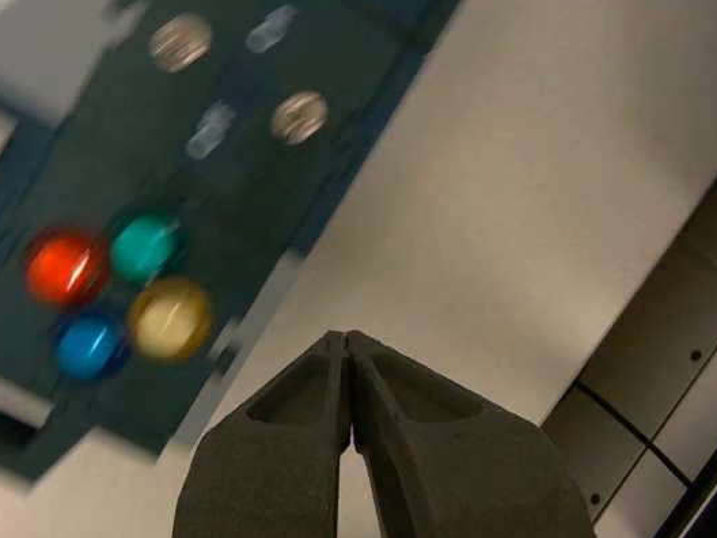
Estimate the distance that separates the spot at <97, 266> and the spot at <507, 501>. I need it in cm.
Between the spot at <97, 266> and the spot at <507, 501>, the distance is 20.0 centimetres.
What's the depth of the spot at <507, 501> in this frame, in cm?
Measured from the camera, the spot at <507, 501> is 7.3 centimetres away.
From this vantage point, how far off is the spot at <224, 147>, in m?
From where the picture was taken, the spot at <224, 147> is about 0.233 metres away.
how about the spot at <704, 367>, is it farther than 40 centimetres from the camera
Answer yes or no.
yes
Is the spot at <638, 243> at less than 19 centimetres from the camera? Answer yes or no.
no
